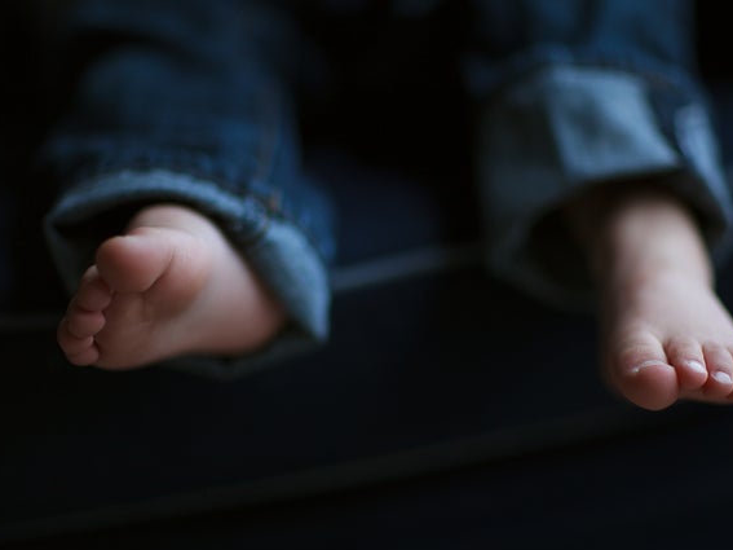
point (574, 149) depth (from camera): 22 in.
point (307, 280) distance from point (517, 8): 6 in.
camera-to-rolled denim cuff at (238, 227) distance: 20 in.
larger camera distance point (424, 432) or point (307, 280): Point (424, 432).
